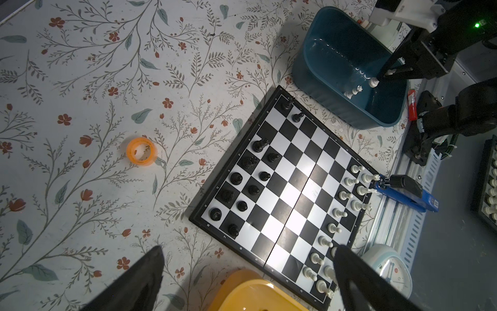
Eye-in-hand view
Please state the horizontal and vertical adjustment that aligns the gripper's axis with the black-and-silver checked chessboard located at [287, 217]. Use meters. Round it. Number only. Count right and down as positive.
[+0.07, +0.14]
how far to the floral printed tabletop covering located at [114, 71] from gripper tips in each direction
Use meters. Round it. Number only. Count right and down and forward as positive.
[-0.21, -0.07, +0.25]
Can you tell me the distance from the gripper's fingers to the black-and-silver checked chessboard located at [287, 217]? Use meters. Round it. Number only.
0.23
